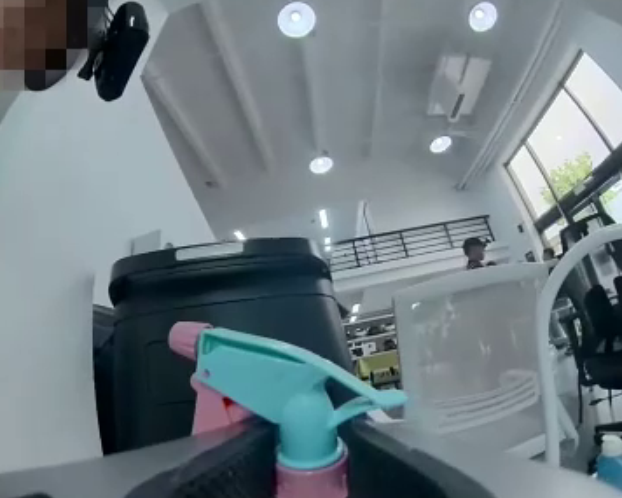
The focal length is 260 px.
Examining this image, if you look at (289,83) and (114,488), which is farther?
(289,83)

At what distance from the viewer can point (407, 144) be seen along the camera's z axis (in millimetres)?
6293

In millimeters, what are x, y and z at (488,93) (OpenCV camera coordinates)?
(3570, -3313, 4562)

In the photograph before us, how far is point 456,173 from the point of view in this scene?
260.93 inches

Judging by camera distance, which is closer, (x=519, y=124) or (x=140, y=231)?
(x=140, y=231)

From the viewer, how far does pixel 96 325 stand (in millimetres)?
675

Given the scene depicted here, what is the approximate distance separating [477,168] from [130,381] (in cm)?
755.3

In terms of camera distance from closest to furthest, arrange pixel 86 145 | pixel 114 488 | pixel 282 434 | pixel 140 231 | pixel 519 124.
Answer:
1. pixel 114 488
2. pixel 282 434
3. pixel 86 145
4. pixel 140 231
5. pixel 519 124

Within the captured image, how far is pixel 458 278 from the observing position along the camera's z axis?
541 millimetres

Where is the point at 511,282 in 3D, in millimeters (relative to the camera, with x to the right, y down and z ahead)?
(478, 65, 539)

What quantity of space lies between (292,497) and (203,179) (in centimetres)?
716.8

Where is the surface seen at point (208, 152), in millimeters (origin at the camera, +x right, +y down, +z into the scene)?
(-2355, -2286, 5905)

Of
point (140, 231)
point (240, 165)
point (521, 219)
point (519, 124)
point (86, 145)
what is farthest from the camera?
point (240, 165)

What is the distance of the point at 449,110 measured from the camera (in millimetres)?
4841

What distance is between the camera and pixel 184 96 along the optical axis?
4.600m

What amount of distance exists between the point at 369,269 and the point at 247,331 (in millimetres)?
6051

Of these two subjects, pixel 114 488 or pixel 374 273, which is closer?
pixel 114 488

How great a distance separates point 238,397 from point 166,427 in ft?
1.499

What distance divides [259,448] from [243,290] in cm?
45.4

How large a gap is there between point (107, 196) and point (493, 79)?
6392 millimetres

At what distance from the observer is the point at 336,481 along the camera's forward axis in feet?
0.271

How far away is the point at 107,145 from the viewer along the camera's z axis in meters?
0.557

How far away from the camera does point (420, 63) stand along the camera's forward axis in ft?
14.211
